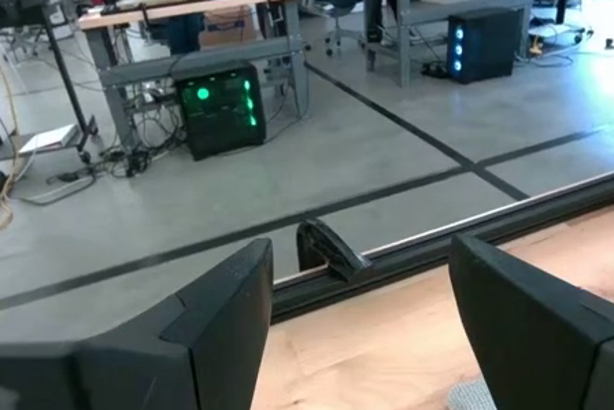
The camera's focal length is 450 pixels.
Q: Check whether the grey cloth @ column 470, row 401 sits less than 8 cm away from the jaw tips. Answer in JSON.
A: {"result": false}
